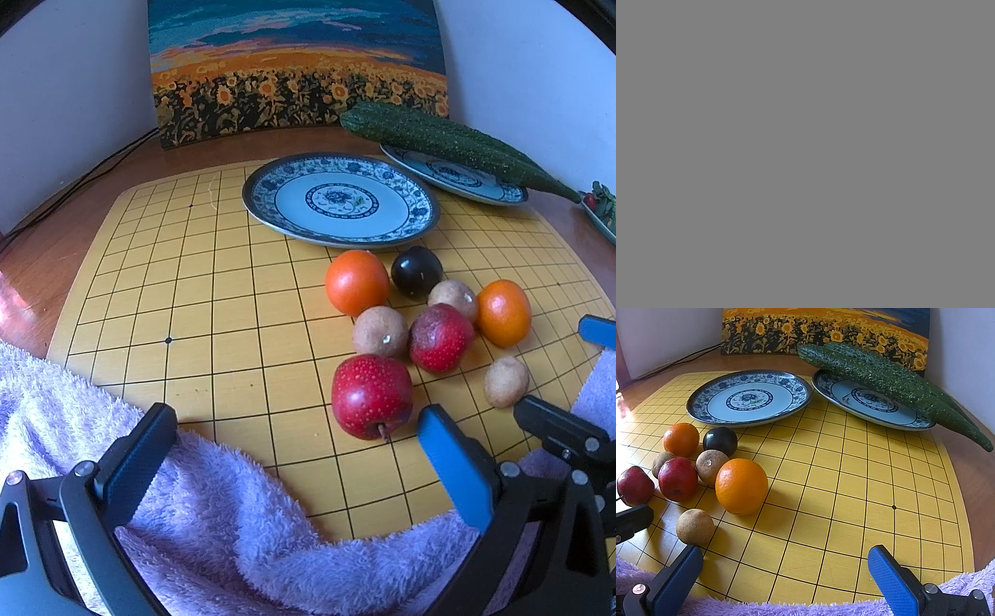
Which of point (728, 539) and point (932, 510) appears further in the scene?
point (932, 510)

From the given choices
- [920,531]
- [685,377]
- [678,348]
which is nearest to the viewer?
[920,531]

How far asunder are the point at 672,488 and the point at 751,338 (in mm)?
427

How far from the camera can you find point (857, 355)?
0.266 m

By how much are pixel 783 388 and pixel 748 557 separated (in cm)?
21.4

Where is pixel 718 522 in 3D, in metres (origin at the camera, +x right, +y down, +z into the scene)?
(-0.057, 0.039, 0.118)

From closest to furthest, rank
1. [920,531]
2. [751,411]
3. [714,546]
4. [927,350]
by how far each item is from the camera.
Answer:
[714,546], [920,531], [751,411], [927,350]

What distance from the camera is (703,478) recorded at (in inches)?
4.81

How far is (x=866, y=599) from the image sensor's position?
0.091m

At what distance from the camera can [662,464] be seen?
122 millimetres

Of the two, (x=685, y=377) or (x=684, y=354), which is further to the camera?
(x=684, y=354)

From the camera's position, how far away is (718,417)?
194 millimetres

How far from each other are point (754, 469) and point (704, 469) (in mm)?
38

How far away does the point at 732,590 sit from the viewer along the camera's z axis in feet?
0.289

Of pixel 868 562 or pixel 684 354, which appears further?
pixel 684 354

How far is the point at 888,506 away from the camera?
140 millimetres

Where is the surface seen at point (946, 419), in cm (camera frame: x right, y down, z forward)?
(16.4, -5.6, 18.4)

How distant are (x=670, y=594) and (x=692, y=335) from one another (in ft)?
2.006

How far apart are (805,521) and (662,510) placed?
108 mm

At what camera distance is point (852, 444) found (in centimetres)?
18.5

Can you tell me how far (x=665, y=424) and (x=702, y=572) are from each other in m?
0.189

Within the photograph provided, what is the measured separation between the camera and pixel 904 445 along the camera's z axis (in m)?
0.197

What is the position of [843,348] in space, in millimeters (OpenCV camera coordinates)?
(64, -183, 278)
